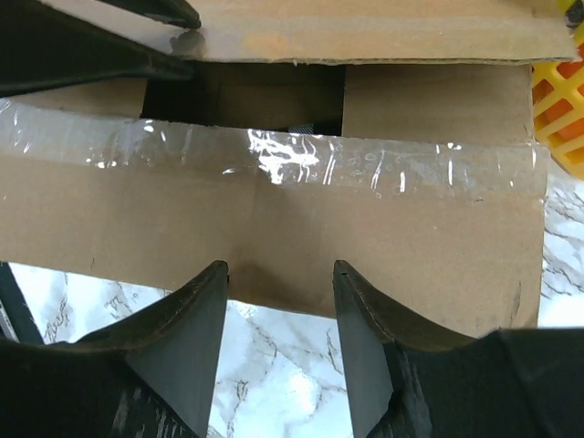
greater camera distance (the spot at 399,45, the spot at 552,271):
the spot at 552,271
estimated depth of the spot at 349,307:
10.6 centimeters
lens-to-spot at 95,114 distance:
17.7 centimeters
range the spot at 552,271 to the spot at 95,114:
28.5 centimeters
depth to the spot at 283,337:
25.4 centimeters
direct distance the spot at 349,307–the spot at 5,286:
32.8 centimeters
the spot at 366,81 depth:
16.0 centimeters
